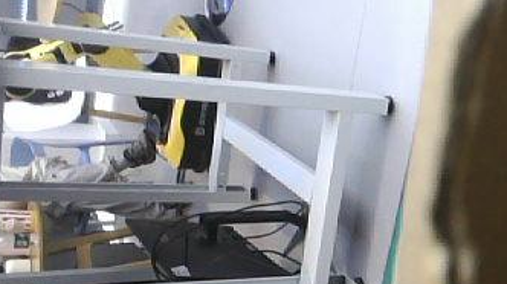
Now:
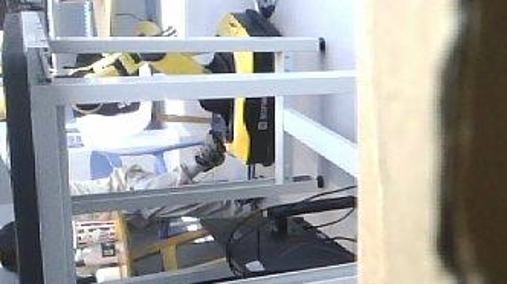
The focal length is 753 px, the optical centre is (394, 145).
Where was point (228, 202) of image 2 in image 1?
[152, 204]
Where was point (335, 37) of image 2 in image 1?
[286, 53]
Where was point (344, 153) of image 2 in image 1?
[283, 166]
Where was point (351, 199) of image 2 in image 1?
[286, 213]
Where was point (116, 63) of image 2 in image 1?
[56, 51]
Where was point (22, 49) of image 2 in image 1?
out of view
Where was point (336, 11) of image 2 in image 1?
[289, 26]
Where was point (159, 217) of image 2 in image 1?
[80, 214]
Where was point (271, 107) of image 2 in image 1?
[211, 113]
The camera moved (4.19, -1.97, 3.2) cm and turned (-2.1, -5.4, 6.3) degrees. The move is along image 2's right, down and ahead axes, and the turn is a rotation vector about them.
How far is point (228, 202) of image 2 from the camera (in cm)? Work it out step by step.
Same point in image 1: (152, 204)
Lens distortion: small
Corrected for the turn = (152, 204) rotated by (2.1, 5.4, -6.3) degrees = (235, 197)
Parallax in x = 235 - 228 = 7 px, too small to triangulate
Estimated depth: about 335.2 cm
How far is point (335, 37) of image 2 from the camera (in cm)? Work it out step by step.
Same point in image 1: (286, 53)
Lens distortion: small
Corrected for the turn = (286, 53) rotated by (2.1, 5.4, -6.3) degrees = (346, 34)
Parallax in x = 346 - 335 = 11 px
Pixels from centre = 346 - 394 = -48 px
Depth = (focal length * move right - pixels from centre * move ahead) / parallax = (753 * 4.19 - (-48) * 3.2) / 11 = (3155.07 - (-153.6)) / 11 = 3308.67 / 11 = 300.8 cm
